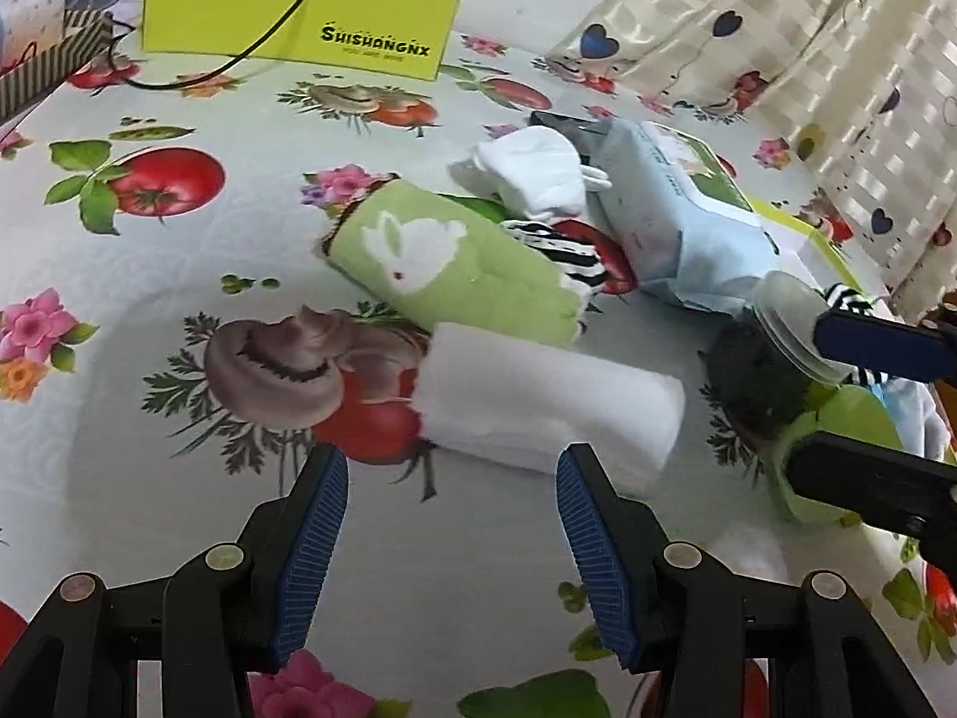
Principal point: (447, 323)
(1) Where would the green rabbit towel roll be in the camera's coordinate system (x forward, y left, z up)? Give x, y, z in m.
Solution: (0.211, 0.013, 0.032)
